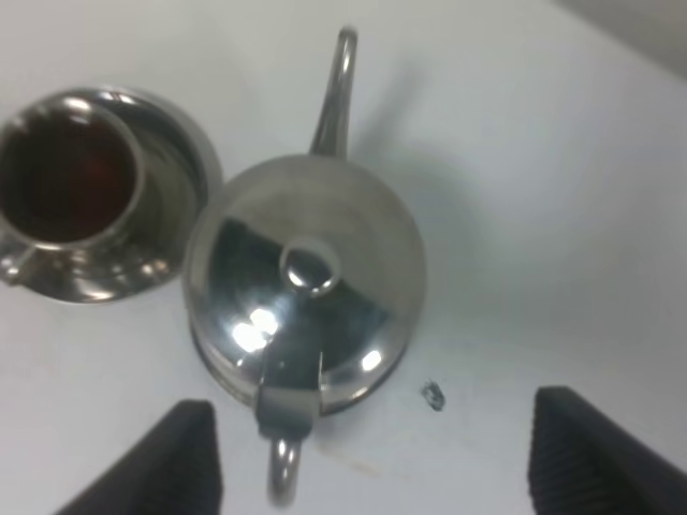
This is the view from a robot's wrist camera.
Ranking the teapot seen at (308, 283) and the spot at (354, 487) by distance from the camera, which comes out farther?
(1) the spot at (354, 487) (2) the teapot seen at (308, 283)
(1) the spot at (354, 487)
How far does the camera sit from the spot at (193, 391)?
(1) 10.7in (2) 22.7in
(1) 10.7in
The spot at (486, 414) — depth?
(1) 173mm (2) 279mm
(2) 279mm
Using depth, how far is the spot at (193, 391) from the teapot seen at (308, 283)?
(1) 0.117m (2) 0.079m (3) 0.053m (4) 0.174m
(1) 0.117m
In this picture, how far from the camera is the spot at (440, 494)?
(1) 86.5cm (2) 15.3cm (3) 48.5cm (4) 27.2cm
(4) 27.2cm
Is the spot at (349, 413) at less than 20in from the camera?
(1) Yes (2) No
(1) Yes
